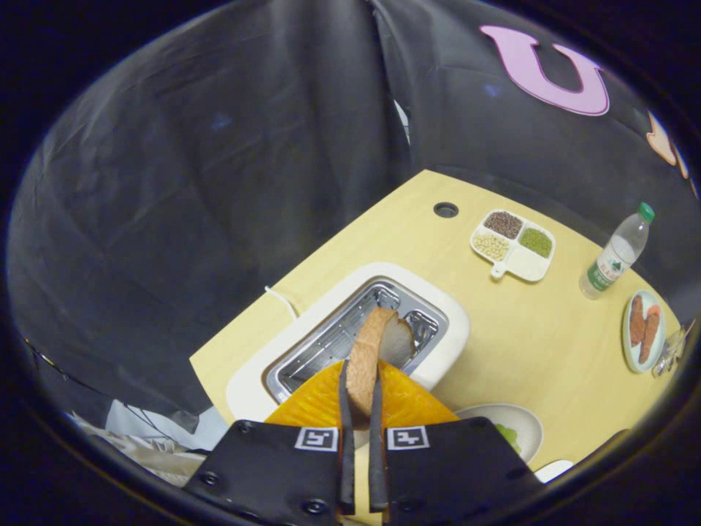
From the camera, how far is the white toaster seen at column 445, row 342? 14.3 centimeters
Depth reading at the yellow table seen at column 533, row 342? 25.5 centimeters
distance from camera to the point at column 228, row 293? 63.1 centimeters
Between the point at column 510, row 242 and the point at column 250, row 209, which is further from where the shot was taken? the point at column 250, row 209
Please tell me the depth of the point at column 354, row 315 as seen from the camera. 19.2 centimeters
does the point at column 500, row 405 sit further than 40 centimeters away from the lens no
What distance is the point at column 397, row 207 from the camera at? 50.0 centimeters
